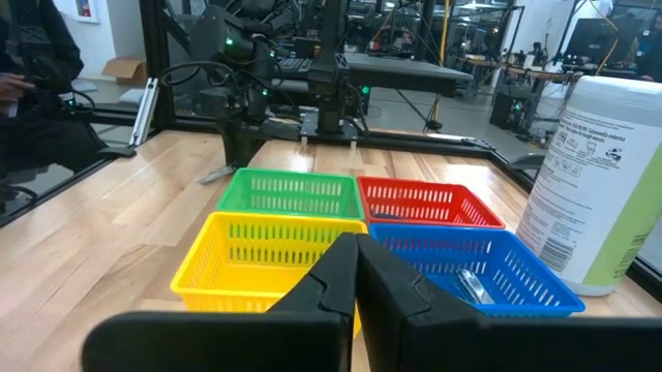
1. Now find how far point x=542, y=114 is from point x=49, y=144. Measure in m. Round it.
roughly 5.41 m
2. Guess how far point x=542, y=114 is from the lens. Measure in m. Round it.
roughly 4.63 m
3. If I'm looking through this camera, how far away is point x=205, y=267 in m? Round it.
roughly 0.29 m
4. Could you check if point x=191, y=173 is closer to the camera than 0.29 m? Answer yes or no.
no
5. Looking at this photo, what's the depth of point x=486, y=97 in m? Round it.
roughly 5.34 m
